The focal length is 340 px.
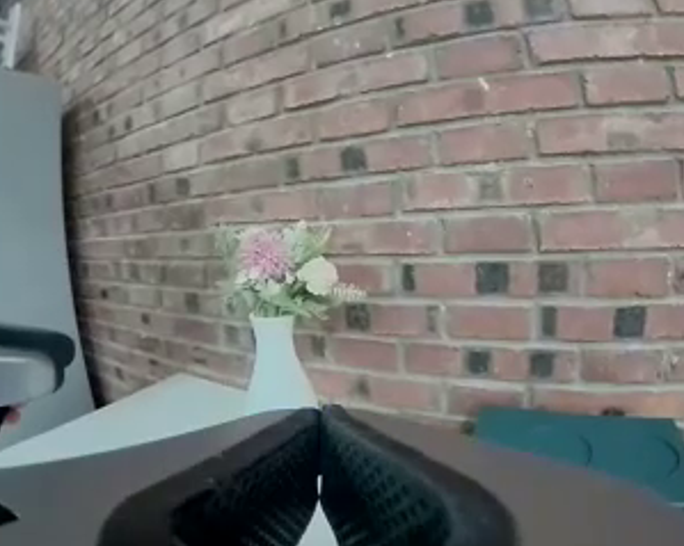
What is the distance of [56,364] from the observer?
5.38 inches

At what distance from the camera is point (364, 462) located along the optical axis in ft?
0.292

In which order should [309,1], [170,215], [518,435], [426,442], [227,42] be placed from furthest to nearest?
[170,215], [227,42], [309,1], [518,435], [426,442]

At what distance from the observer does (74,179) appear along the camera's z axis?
855mm

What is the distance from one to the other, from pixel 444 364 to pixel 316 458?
43.6cm

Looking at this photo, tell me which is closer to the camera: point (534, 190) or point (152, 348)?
point (534, 190)

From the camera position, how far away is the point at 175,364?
0.768 meters

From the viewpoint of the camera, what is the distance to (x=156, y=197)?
27.55 inches

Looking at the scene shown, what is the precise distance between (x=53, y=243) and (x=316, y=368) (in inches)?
31.29

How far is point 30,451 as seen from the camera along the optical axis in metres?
0.424

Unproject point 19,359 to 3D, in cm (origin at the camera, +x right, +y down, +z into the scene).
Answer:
(-14.7, 4.4, 12.1)

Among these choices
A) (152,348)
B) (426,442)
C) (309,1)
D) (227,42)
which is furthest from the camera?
(152,348)

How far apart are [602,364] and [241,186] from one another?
2.088ft

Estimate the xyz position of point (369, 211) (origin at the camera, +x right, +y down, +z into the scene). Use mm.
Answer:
(41, -91, 507)

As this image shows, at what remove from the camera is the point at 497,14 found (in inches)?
14.96

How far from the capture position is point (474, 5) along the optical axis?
0.388m

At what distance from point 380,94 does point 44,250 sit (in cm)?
92.6

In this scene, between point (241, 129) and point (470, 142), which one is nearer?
point (470, 142)

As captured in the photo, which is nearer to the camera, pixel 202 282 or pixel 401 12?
pixel 401 12

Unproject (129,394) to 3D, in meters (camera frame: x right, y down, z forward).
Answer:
(-0.617, 0.369, 0.893)

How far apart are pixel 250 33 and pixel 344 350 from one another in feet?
1.947

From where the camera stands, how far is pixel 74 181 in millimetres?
857

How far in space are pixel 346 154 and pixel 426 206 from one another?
0.478 feet
